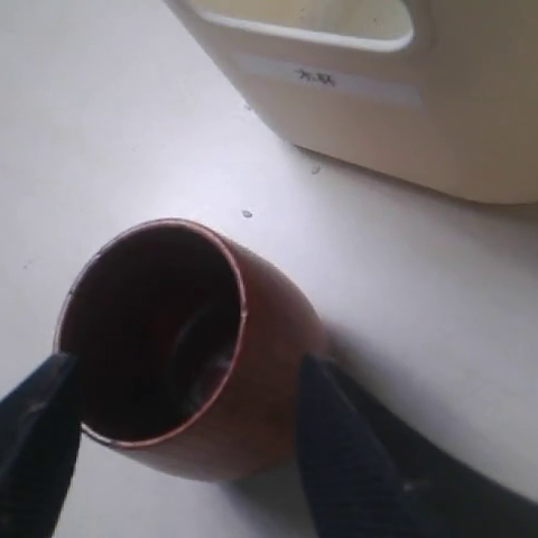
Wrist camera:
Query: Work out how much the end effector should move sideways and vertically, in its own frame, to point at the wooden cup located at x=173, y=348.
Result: Left: 6 millimeters / down: 39 millimeters
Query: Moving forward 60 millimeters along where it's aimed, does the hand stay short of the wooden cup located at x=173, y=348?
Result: Yep
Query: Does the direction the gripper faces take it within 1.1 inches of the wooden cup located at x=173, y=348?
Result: Nope
